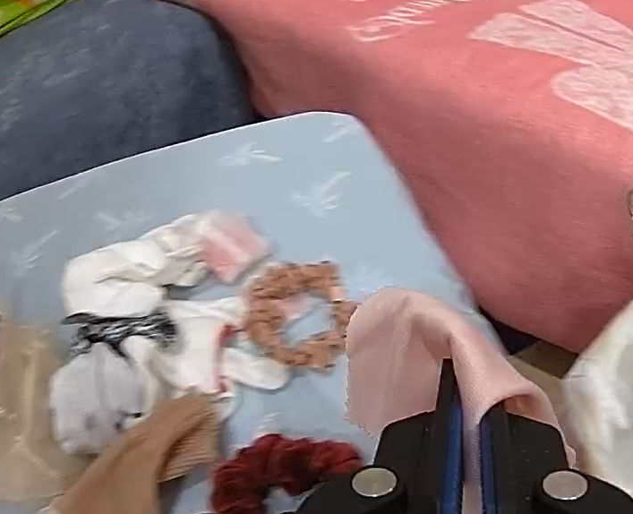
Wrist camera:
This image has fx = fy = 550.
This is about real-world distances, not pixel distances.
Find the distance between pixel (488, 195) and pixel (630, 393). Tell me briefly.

215 mm or so.

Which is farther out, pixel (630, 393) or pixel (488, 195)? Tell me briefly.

Pixel (488, 195) is further.

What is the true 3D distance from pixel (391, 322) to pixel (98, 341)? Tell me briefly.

It comes to 233 mm.

